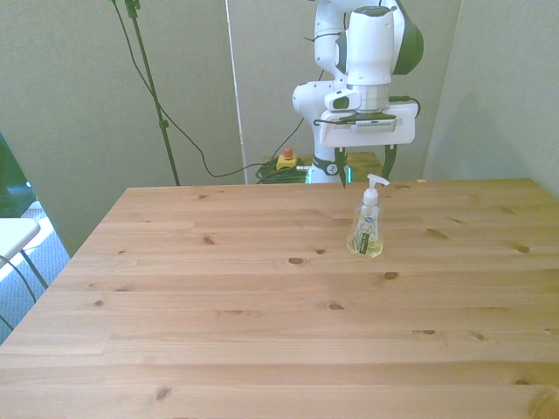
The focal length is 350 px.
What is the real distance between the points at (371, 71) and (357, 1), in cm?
28.3
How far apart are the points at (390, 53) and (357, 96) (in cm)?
9.2
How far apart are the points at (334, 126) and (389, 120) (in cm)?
11.1
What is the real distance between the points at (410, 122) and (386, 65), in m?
0.128
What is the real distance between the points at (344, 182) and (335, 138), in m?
0.106
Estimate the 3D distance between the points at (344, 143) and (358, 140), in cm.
2.9
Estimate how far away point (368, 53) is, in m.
0.622
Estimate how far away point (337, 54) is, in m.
0.699
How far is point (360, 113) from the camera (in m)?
0.689
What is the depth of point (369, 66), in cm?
63.3
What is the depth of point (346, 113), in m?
0.684
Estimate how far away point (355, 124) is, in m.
0.706
